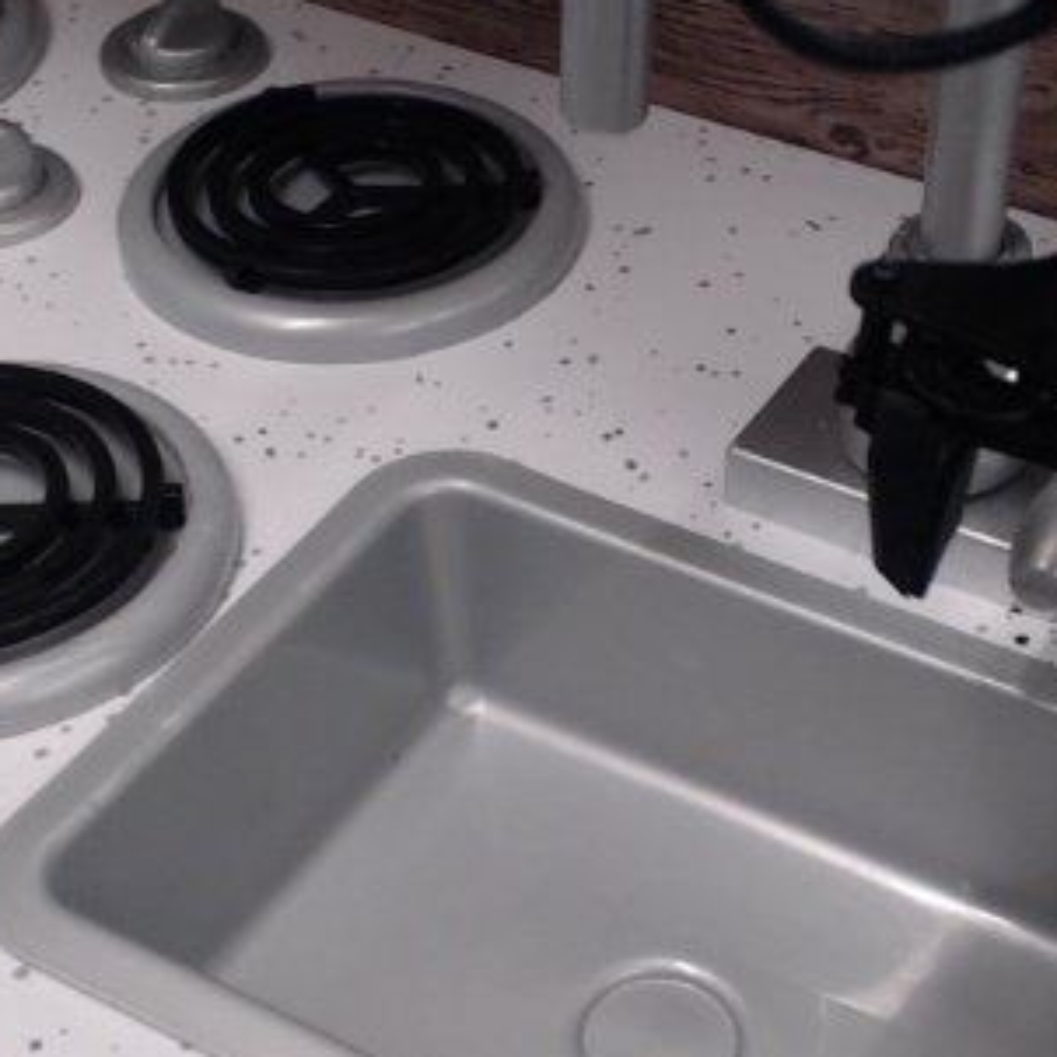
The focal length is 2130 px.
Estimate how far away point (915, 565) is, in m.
0.42
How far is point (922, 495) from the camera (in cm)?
40.9
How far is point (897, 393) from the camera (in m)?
0.40
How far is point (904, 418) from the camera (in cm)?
39.8
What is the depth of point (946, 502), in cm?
42.7
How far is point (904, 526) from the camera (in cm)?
41.7
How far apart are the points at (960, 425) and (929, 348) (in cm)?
1.6
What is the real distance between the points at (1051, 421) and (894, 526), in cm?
3.8
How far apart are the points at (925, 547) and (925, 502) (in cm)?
1.3
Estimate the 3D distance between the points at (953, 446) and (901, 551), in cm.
2.7
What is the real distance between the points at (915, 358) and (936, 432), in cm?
1.4
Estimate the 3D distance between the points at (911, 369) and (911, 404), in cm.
0.8
